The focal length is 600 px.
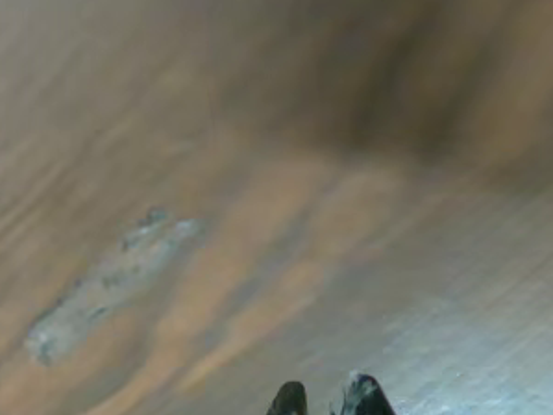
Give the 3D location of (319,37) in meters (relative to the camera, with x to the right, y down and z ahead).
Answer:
(0.013, -0.050, 0.179)

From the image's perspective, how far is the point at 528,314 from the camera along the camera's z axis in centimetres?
16.0

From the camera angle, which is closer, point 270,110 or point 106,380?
point 270,110

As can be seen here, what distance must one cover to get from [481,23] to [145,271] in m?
0.130

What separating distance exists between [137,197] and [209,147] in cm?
3.1

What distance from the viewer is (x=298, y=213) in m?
0.183

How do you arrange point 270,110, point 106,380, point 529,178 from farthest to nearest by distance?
point 106,380 → point 270,110 → point 529,178

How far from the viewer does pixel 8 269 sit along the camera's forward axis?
0.225 meters

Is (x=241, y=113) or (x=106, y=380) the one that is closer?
(x=241, y=113)

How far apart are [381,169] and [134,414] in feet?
0.391

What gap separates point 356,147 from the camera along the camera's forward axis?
176mm

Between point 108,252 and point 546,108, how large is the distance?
146mm

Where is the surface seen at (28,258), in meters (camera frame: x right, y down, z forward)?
(-0.089, 0.018, 0.221)

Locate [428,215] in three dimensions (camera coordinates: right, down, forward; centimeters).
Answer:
(4.3, 0.2, 16.9)

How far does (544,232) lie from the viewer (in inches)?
6.22

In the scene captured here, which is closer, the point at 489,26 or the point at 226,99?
the point at 489,26

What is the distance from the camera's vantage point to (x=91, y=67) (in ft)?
0.683

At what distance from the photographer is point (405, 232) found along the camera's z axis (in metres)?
0.172

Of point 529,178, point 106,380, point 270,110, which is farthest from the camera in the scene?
point 106,380

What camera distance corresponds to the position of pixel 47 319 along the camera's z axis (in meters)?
0.220

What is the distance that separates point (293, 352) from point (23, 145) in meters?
0.121

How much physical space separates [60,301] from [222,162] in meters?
0.080

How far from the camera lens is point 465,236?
16.6 cm
